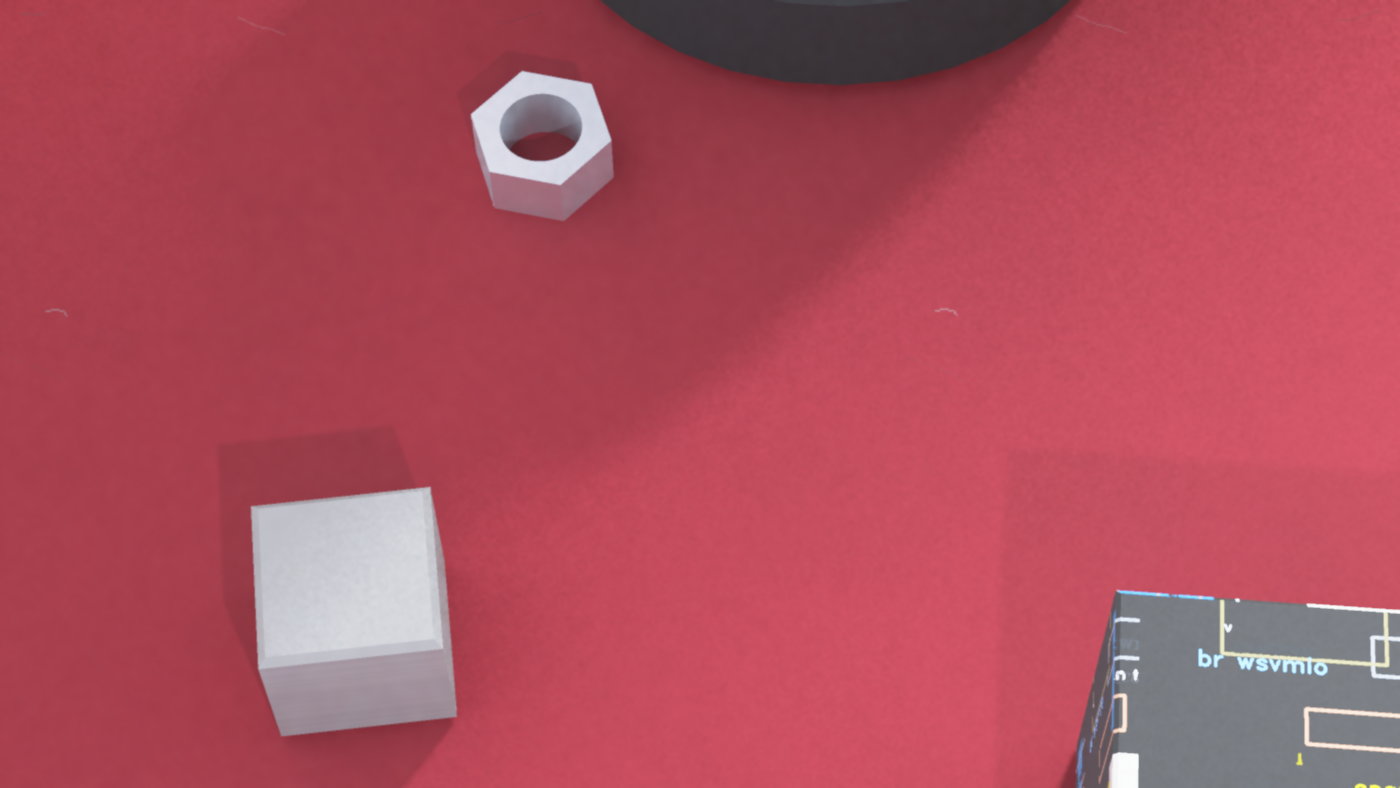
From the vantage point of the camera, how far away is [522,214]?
604 millimetres

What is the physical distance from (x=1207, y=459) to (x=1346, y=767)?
114 mm

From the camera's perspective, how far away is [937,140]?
0.612m

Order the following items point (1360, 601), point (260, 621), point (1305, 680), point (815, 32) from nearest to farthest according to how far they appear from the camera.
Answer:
point (1305, 680), point (260, 621), point (1360, 601), point (815, 32)

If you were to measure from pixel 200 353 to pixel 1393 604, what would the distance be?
0.239 m

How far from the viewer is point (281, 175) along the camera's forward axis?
1.999 feet

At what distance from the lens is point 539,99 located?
0.604 meters

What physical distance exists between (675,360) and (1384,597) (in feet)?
0.477

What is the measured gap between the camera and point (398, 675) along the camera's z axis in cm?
52.8

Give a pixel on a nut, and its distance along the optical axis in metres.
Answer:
[536,114], 0.608 metres

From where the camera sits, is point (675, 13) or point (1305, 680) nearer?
point (1305, 680)

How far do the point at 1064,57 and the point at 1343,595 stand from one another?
135 millimetres

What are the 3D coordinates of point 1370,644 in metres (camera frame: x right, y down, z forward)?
(0.110, 0.041, 0.480)

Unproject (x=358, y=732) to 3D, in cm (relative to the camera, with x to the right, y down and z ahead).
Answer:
(-6.4, 6.3, 54.6)

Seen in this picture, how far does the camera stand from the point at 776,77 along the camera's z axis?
61.4cm

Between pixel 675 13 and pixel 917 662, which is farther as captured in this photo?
pixel 675 13

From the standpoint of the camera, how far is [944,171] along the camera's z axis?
60.8cm

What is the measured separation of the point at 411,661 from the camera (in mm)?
523
